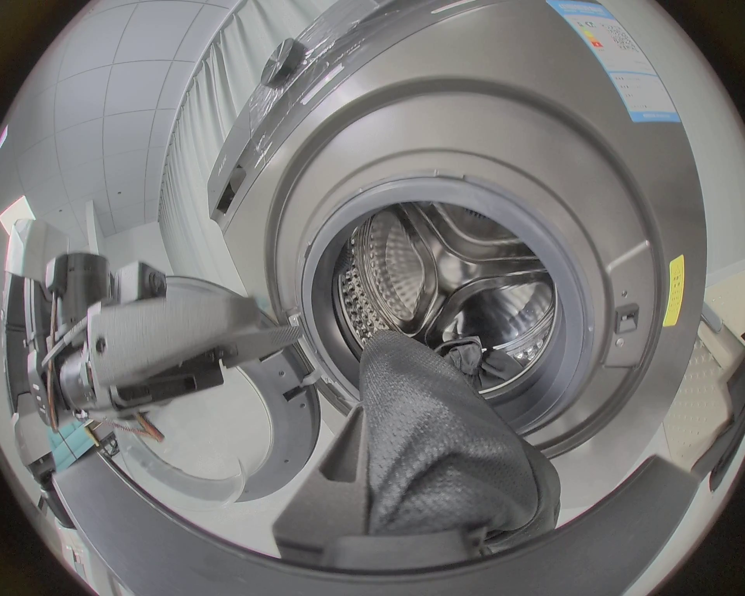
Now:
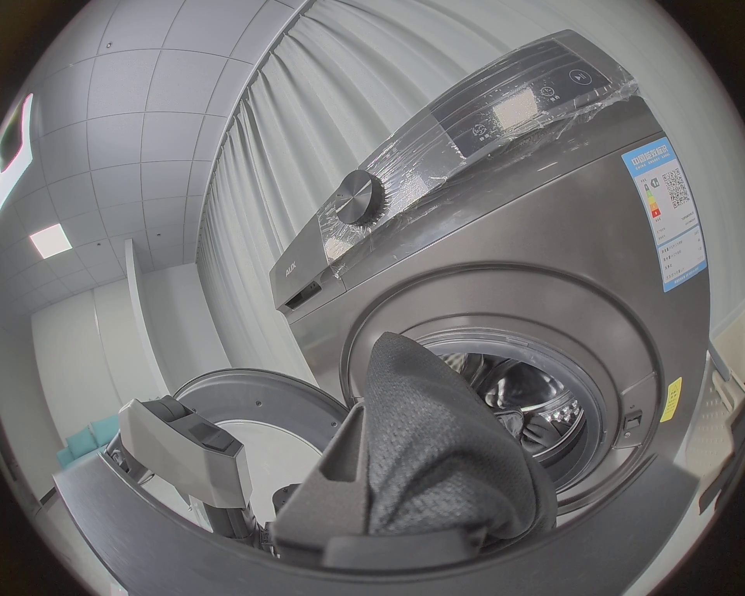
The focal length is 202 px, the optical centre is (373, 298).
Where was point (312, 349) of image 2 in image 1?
[241, 251]
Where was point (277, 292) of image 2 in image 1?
[211, 197]
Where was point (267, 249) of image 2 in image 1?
hidden
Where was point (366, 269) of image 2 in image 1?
[284, 130]
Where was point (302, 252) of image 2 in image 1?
[233, 142]
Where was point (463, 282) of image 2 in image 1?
[382, 116]
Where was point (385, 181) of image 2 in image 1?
[309, 44]
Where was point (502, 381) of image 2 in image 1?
[460, 314]
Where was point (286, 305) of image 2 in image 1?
[219, 209]
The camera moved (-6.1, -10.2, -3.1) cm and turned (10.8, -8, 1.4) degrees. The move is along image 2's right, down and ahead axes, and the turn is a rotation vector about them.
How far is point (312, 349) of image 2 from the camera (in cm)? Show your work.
In image 1: (241, 251)
Lens distortion: too large to triangulate
Estimated depth ≈ 35.9 cm
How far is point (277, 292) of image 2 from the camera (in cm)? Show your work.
In image 1: (211, 197)
Lens distortion: too large to triangulate
Estimated depth ≈ 37.5 cm
